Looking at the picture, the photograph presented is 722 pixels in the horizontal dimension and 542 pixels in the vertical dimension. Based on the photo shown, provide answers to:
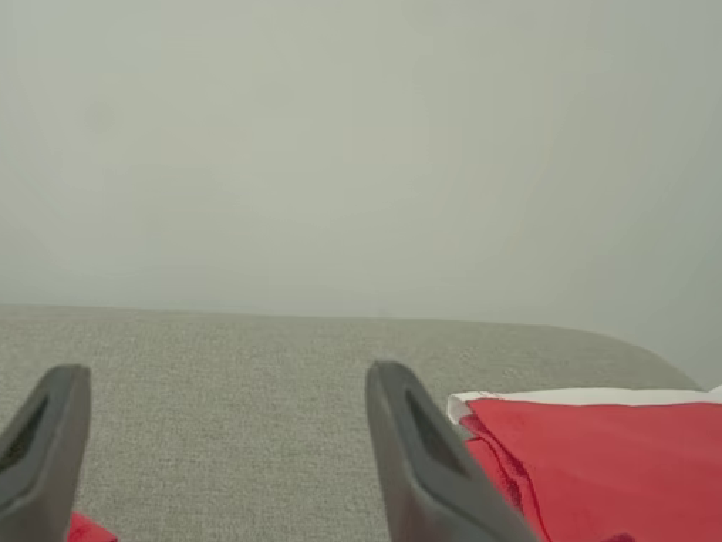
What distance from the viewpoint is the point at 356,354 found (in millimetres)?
400

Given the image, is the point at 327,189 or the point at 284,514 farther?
the point at 327,189

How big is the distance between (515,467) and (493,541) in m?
0.187

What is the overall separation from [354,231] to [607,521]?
0.382 m

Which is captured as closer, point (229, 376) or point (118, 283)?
point (229, 376)

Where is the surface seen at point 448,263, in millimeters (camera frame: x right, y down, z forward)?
(72, -5, 618)

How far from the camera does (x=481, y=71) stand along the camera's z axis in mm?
557

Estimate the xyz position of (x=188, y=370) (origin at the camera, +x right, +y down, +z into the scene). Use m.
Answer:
(-0.090, 0.052, 0.353)

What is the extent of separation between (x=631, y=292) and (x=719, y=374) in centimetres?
14.3

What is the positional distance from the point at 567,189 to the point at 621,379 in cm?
21.6

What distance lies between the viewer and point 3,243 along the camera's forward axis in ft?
1.786

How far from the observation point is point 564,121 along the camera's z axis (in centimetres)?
58.5

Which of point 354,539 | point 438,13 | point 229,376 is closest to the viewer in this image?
point 354,539

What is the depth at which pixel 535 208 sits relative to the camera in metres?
0.611

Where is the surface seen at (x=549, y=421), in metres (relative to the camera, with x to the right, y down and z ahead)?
(0.074, 0.060, 0.290)

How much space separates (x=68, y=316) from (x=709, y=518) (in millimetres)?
330

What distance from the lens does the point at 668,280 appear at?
0.665 meters

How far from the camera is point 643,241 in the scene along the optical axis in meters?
0.642

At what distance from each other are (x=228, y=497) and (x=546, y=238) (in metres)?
0.425

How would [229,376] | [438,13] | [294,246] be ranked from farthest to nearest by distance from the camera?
[294,246]
[438,13]
[229,376]

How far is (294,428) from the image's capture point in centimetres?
32.1

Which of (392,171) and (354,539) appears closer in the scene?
(354,539)

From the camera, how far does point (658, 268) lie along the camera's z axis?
656mm
